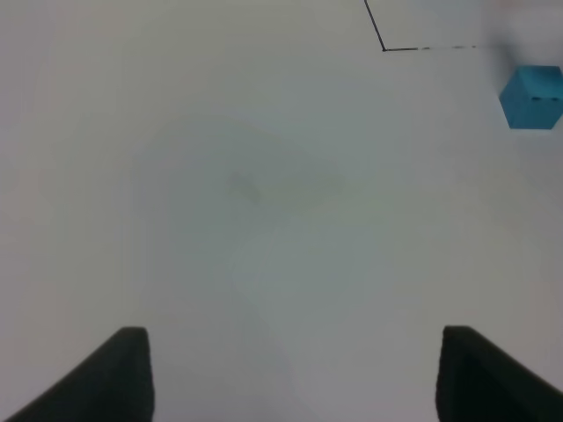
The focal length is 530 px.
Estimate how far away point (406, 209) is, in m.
0.422
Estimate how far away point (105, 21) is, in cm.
52.6
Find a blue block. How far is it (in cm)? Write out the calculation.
Location: (532, 96)
Edges: (531, 66), (531, 128)
Apparent span = 128 - 66 = 62 px
Actual span ≈ 5.3 cm
Depth = focal length × actual span / apparent span = 530 × 5.3 / 62 = 45.3 cm
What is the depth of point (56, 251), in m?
0.386
